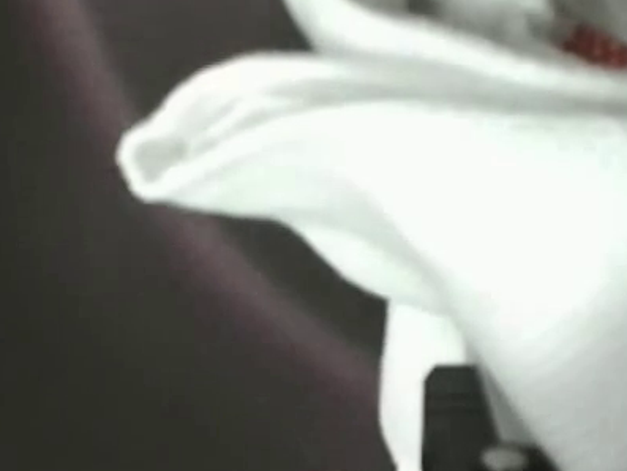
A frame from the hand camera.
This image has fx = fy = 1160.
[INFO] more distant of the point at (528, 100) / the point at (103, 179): The point at (103, 179)
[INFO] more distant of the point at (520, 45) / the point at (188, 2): The point at (188, 2)
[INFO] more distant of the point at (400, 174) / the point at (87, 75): The point at (87, 75)
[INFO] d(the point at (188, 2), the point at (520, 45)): 6 centimeters
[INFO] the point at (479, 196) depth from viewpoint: 14 centimeters
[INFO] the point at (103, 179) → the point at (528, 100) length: 9 centimeters
